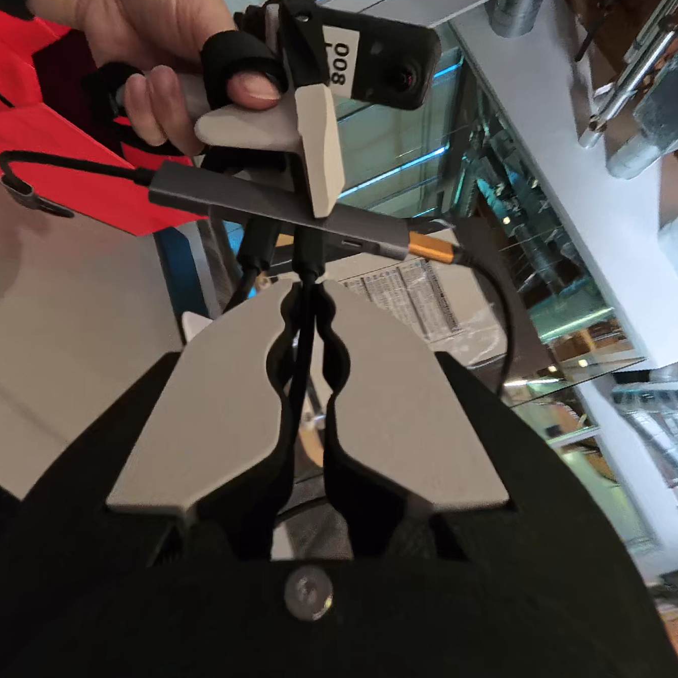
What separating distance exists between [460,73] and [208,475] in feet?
17.20

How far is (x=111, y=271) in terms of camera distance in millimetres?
454

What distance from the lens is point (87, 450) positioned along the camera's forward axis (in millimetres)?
72

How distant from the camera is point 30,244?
0.35m

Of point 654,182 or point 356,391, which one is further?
point 654,182

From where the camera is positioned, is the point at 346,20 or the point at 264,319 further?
the point at 346,20

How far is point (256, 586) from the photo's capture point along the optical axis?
2.08 inches

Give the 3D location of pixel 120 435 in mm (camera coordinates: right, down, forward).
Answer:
(-41, 17, 75)

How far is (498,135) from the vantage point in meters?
3.75

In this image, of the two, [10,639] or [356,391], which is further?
[356,391]

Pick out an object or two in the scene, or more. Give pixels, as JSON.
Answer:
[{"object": "black cable", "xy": [304, 327]}]

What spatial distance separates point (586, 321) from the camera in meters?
4.13

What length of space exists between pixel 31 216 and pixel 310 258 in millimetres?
365

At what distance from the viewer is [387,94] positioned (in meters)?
0.25

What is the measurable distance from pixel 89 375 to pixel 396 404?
0.38 meters

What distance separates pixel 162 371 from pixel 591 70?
3.83m

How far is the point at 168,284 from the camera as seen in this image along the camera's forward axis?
0.58m

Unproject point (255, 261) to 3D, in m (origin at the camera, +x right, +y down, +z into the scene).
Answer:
(-0.031, -0.029, 0.144)
